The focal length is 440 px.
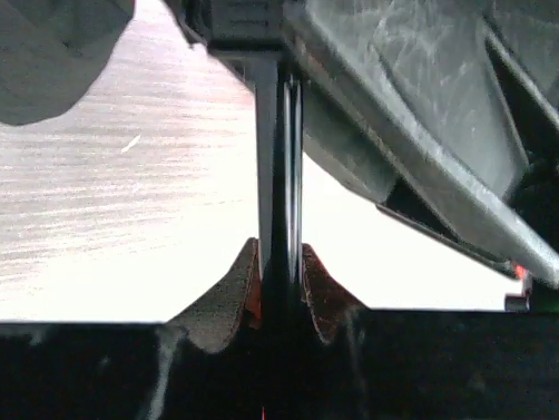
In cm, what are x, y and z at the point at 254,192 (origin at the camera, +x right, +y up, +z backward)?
(-2.8, 2.0, -49.3)

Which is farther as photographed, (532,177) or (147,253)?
(147,253)

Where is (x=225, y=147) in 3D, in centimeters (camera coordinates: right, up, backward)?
(-6.0, 6.9, -48.4)

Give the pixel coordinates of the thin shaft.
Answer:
(278, 148)

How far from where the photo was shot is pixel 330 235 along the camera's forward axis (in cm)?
54.4

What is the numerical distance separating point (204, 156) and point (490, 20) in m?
0.41

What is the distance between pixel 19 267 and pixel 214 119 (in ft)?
0.78

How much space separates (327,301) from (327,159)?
1.47 inches

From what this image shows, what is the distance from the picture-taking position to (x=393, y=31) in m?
0.06

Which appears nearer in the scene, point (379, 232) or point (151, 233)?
point (151, 233)

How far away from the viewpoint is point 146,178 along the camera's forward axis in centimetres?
42.6

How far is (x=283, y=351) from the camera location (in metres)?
0.10

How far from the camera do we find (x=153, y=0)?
471mm

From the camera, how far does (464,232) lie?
92 mm

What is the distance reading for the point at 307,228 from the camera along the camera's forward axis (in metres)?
0.53

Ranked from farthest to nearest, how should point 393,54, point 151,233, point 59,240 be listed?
point 151,233 > point 59,240 > point 393,54

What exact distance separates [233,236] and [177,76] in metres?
0.18

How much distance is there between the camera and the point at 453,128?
77mm
